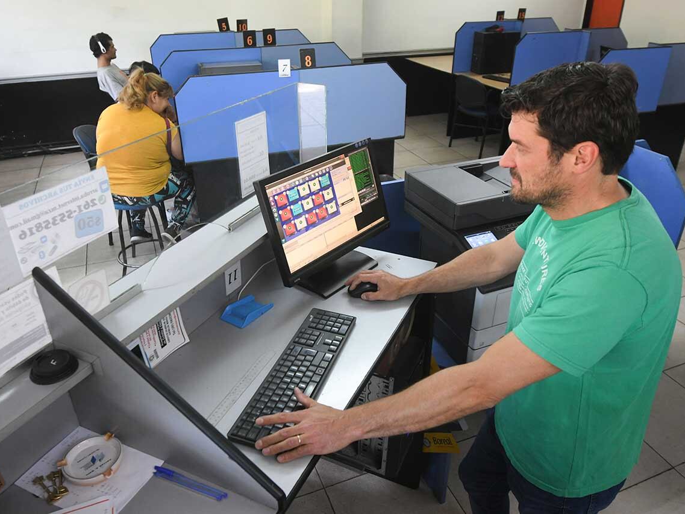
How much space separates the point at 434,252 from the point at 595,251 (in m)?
1.10

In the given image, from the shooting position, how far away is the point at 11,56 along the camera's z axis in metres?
5.28

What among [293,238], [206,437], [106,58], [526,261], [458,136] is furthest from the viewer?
[458,136]

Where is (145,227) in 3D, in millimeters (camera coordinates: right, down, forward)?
(-815, -122, 2170)

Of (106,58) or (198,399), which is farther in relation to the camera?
(106,58)

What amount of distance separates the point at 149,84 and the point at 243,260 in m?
1.75

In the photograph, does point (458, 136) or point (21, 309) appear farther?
point (458, 136)

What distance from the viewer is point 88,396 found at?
1.05m

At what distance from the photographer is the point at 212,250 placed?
57.4 inches

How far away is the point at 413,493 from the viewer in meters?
1.92

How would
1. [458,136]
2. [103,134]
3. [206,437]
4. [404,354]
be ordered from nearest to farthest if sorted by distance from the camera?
[206,437]
[404,354]
[103,134]
[458,136]

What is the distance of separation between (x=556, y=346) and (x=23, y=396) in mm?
940

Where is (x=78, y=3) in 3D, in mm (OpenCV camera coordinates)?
(-2661, -2547, 5288)

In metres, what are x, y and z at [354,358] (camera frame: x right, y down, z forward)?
(0.03, 0.27, 1.37)

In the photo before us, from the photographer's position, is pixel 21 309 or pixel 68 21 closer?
pixel 21 309

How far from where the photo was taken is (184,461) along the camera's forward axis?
1032 millimetres

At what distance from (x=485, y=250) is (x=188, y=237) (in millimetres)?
871

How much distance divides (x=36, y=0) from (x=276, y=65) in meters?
2.68

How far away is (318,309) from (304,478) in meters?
0.58

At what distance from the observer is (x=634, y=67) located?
4.22 metres

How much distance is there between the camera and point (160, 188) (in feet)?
8.37

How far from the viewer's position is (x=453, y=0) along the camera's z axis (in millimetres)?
6438

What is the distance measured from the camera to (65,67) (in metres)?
5.47
